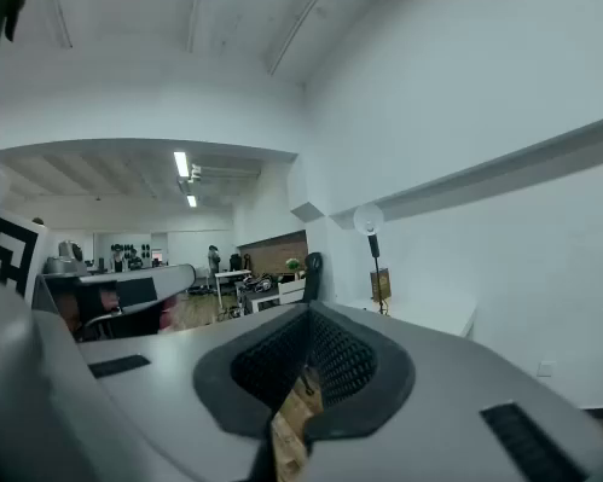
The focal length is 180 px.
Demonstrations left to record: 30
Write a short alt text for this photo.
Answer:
A wide-angle view from a gripper's camera shows a white-walled workshop with desks and equipment in the background.
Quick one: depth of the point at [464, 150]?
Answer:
0.61 m
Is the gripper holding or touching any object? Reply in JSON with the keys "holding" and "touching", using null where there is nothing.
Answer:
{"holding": null, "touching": null}
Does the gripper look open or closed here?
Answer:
The gripper looks closed or nearly so, with its two dark textured fingers meeting at the far end.
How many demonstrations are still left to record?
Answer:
There are 30 demonstrations left to record.
